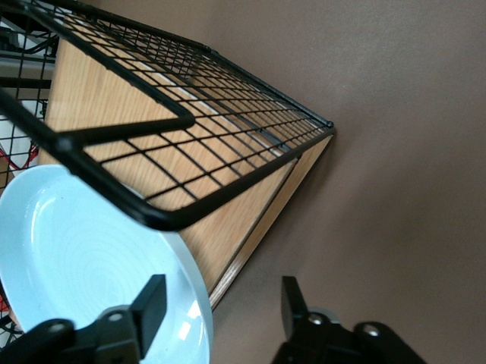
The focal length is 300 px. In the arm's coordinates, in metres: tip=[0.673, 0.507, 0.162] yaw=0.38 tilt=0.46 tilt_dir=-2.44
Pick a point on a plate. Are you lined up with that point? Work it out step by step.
Plate: pixel (77, 259)
Spot straight below the gripper: (299, 203)
Gap right in the image: about -0.123 m
Gap up in the image: about -0.008 m
Image right, in the arm's axes = (cos(yaw), sin(yaw)) = (cos(0.38), sin(0.38)) = (0.929, 0.371)
Image up, in the arm's axes = (-sin(yaw), cos(yaw)) = (-0.371, 0.929)
Move = gap right * image right + gap up * image up = -0.123 * (0.929, 0.371) + (-0.008) * (-0.371, 0.929) = (-0.111, -0.053) m
New position = tip + move = (0.673, 0.507) + (-0.111, -0.053) = (0.562, 0.454) m
Distance to move = sqrt((-0.111)^2 + (-0.053)^2) = 0.123 m
Lined up (within 0.02 m)? 0.123 >= 0.02, so no
